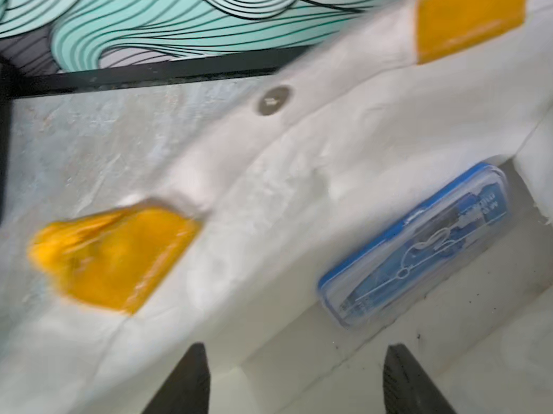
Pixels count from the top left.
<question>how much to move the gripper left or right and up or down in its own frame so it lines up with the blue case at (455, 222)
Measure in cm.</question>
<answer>Right 11.8 cm, down 6.1 cm.</answer>
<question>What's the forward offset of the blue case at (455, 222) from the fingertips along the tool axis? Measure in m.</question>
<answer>0.148 m.</answer>
